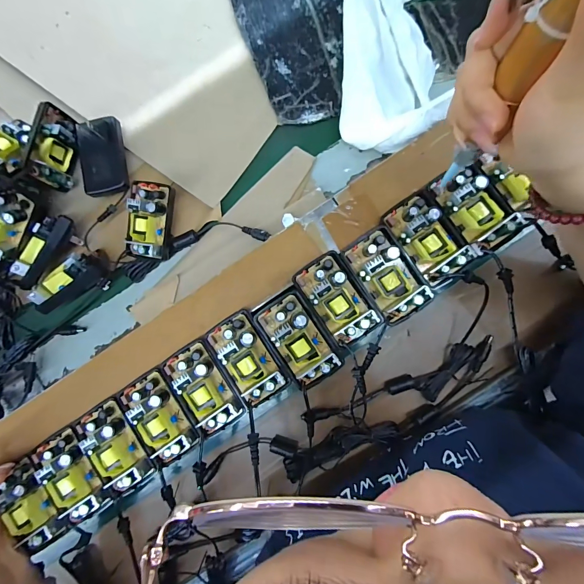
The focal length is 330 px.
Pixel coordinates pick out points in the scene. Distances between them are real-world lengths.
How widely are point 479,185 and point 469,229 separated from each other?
37 mm

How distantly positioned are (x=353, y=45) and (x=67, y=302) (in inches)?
15.78

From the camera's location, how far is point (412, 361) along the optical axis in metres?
0.352

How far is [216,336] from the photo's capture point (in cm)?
30.3

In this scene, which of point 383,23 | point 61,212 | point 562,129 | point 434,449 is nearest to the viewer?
point 562,129

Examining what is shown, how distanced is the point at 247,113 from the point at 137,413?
0.337 m

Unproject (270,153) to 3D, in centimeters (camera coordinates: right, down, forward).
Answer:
(-2.5, -15.7, 37.8)

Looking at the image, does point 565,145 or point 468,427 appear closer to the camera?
point 565,145

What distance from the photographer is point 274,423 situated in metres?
0.385

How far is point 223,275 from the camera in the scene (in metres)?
0.318

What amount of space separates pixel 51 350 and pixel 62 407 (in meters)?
0.079

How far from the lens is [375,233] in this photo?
11.84 inches

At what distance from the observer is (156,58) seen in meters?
0.390

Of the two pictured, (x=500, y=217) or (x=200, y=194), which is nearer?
(x=500, y=217)

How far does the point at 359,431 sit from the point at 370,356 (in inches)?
3.70

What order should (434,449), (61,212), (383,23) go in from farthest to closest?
(61,212)
(383,23)
(434,449)

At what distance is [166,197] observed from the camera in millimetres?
350

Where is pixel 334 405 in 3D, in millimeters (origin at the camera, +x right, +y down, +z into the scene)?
(45, 120, 348)

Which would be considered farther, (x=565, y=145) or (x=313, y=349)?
(x=313, y=349)

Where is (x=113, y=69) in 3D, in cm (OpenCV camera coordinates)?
(-21.2, -26.4, 39.2)

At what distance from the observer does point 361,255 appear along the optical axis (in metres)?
0.300

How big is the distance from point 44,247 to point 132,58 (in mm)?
245

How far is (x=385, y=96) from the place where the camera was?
1.174ft
